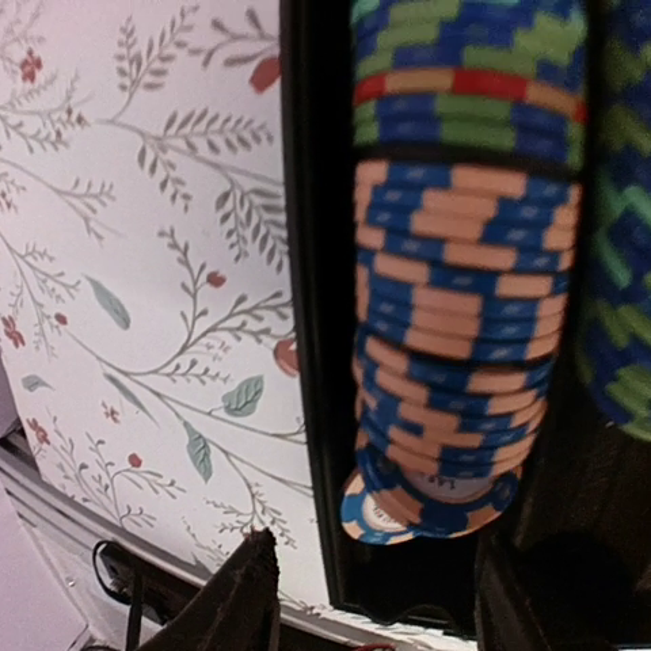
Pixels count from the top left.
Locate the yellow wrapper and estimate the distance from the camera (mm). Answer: Yellow wrapper not found.
